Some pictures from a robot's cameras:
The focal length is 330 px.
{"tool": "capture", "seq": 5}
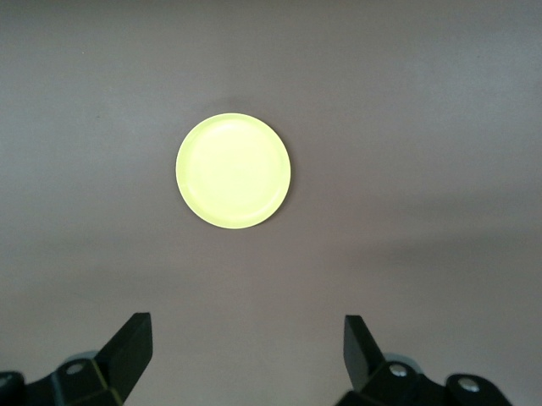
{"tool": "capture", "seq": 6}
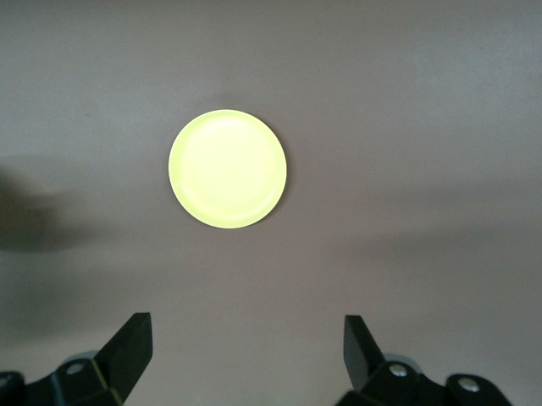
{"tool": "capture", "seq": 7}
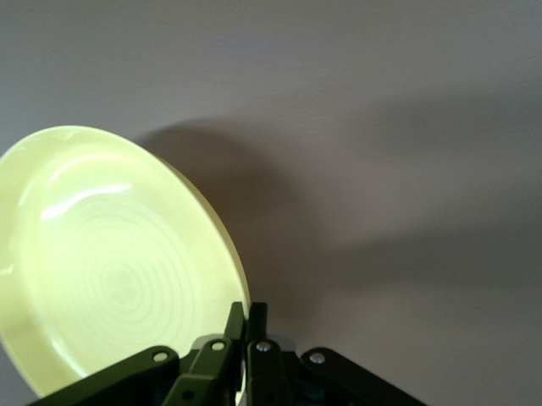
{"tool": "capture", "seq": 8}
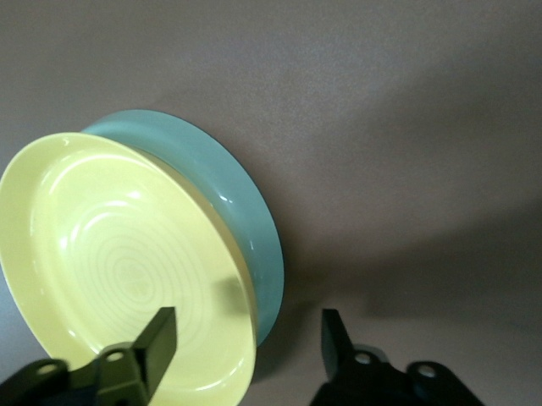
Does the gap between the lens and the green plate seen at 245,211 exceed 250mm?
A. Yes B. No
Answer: B
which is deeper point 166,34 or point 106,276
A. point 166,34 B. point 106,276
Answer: B
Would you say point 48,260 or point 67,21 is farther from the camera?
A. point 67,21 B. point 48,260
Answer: B
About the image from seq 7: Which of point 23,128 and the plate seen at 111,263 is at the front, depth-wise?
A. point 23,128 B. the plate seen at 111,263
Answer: B
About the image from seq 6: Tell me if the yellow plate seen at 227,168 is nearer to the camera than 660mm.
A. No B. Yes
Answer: B
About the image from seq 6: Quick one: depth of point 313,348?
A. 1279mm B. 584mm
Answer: B
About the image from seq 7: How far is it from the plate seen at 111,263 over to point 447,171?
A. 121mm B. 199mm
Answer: B
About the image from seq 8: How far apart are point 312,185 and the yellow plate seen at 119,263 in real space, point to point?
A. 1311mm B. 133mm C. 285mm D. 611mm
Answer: B
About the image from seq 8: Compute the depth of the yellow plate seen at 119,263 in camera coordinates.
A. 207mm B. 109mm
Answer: A
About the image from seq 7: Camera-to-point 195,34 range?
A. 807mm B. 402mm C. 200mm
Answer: C
